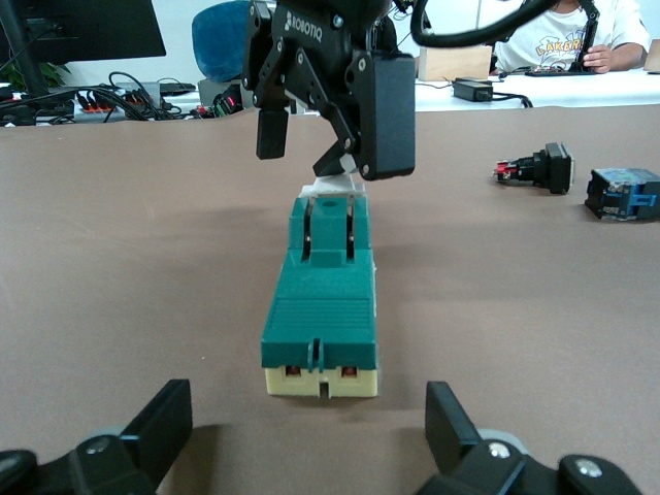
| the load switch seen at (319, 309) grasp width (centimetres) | 4.3 |
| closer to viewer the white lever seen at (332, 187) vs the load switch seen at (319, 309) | load switch |
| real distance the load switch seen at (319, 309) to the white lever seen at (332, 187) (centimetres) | 9.8 |
